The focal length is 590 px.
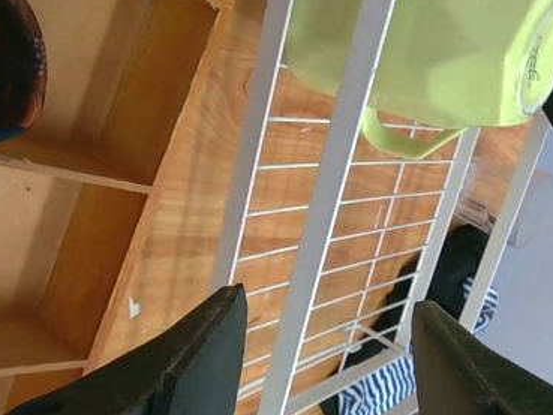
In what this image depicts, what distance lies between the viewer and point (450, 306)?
0.623 metres

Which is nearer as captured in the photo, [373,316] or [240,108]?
[240,108]

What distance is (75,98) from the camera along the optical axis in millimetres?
263

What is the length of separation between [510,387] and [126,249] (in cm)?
20.3

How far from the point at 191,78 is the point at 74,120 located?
5.8cm

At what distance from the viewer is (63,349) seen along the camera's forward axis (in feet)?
0.873

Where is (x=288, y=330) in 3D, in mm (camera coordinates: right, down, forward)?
(6, 58, 275)

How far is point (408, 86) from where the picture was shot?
0.241m

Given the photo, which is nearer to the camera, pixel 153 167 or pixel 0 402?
pixel 153 167

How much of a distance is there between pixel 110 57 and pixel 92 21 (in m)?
0.017

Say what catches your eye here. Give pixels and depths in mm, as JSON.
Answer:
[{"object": "dish rack", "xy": [322, 211], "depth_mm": 254}]

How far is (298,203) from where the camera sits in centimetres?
42.2

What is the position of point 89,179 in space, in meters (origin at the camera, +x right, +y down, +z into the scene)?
(-0.071, -0.011, 0.231)

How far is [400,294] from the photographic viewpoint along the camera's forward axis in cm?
60.3

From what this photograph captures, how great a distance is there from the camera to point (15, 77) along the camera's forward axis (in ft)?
0.551

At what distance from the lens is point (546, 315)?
83.4 centimetres

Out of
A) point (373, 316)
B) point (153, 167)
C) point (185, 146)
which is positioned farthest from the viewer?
point (373, 316)

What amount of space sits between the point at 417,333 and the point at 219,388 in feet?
0.150
